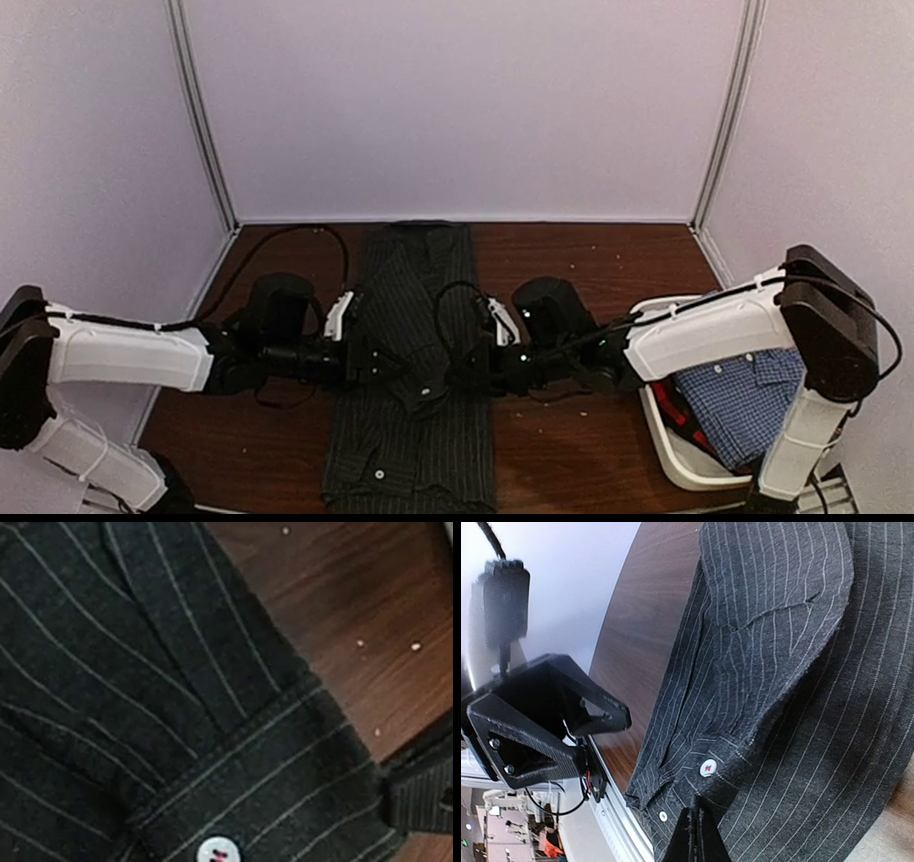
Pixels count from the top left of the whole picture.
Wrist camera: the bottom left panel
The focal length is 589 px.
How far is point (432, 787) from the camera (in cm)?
14.6
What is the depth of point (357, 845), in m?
0.152
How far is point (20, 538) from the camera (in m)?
0.170
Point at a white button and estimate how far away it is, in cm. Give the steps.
Pixel: (217, 857)
Edges: (196, 858), (242, 858)
Apparent size = 242 - 196 = 46 px
Real size ≈ 1.2 cm
Depth = focal length × real size / apparent size = 589 × 1.2 / 46 = 15.4 cm
